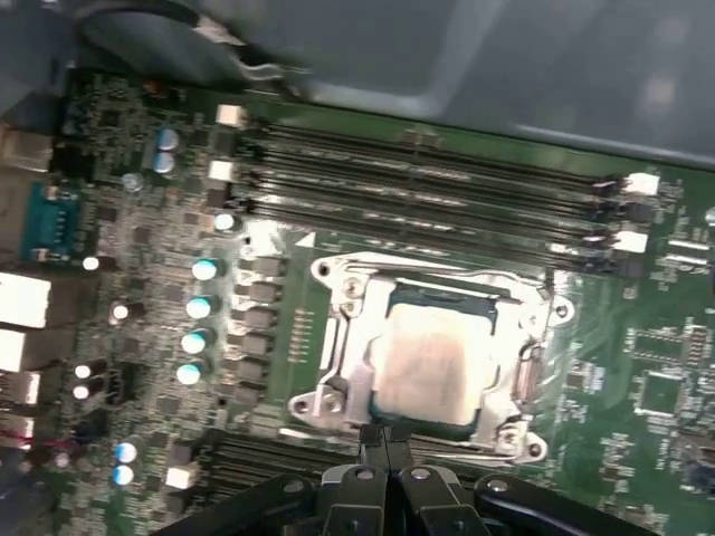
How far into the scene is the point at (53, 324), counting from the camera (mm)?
about 157 millimeters
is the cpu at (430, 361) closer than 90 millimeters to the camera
no
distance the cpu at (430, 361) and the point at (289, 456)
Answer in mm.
about 68 millimeters
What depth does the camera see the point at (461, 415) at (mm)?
about 169 millimeters
